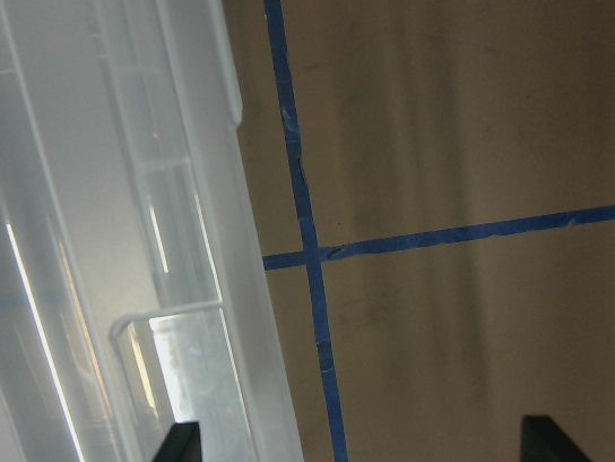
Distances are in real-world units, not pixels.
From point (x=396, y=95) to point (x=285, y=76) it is 7 centimeters.
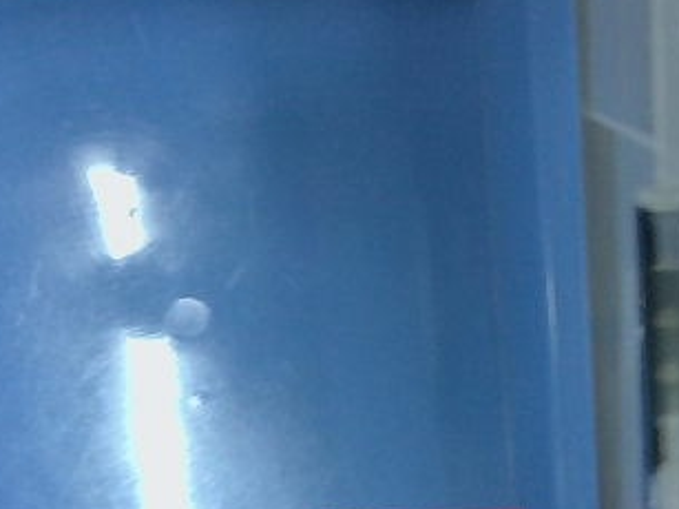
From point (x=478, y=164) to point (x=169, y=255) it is 11 centimeters.
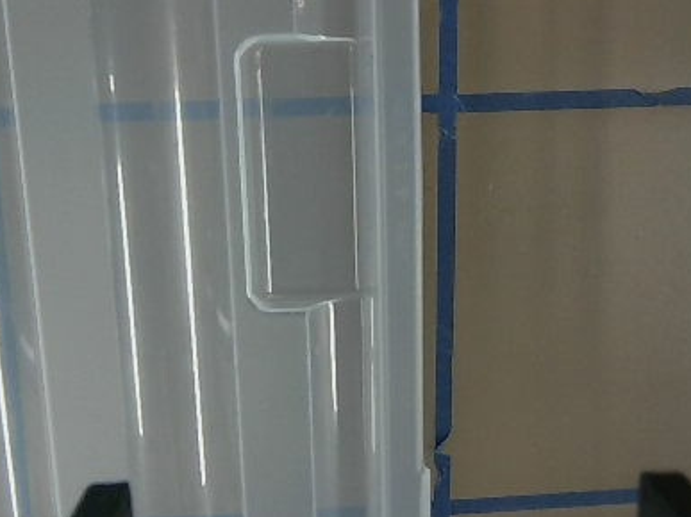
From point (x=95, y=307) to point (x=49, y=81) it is 12 centimeters.
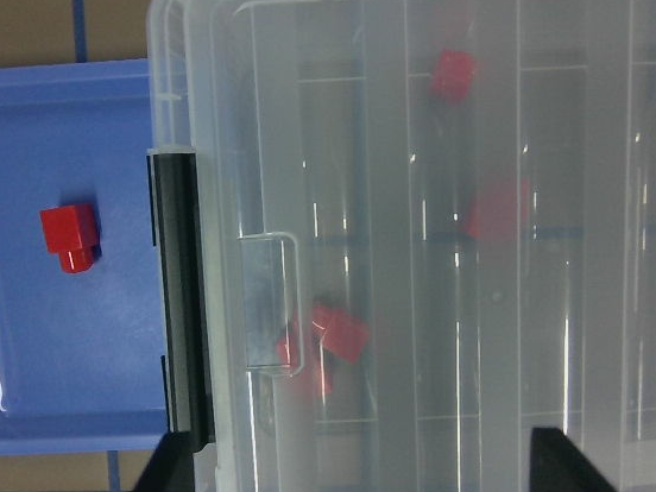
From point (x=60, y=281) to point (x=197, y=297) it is 24 centimeters.
